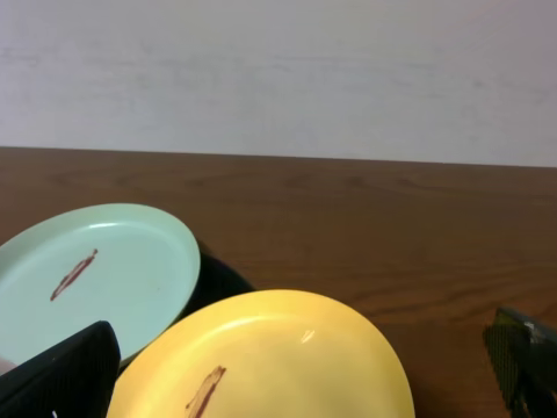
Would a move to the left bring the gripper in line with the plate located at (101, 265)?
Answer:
yes
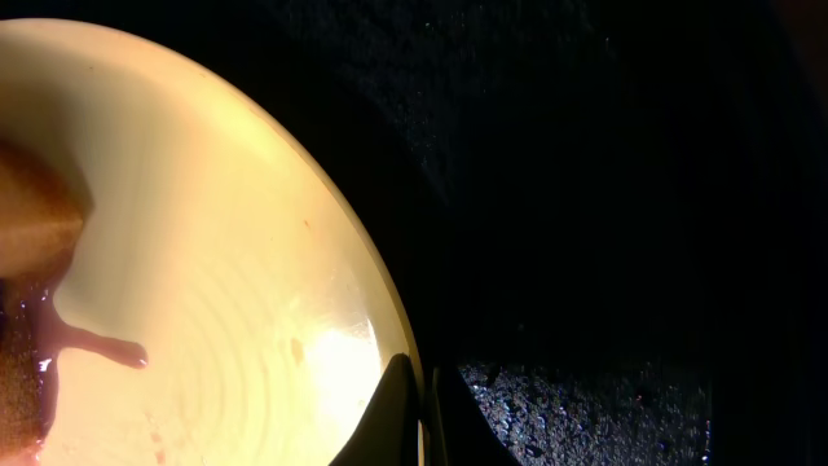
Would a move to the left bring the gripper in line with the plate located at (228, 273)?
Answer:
yes
